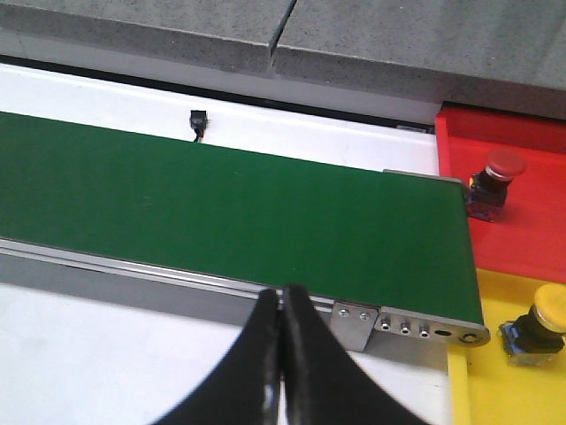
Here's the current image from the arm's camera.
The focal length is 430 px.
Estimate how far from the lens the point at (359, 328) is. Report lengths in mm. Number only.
339
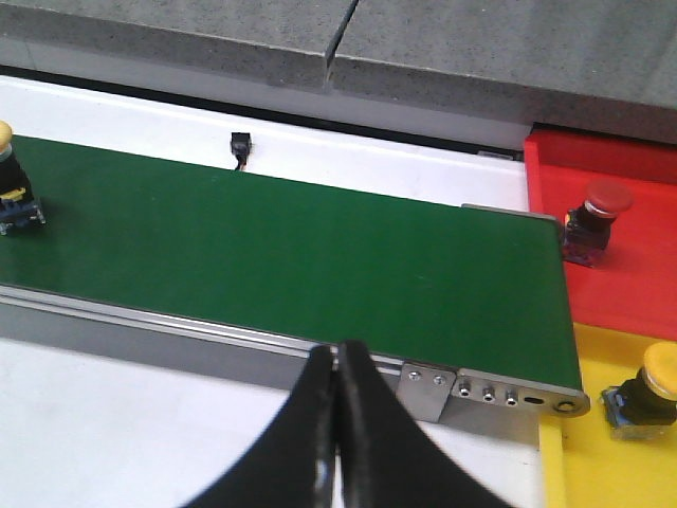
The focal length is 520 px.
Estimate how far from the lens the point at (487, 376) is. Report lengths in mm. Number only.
316
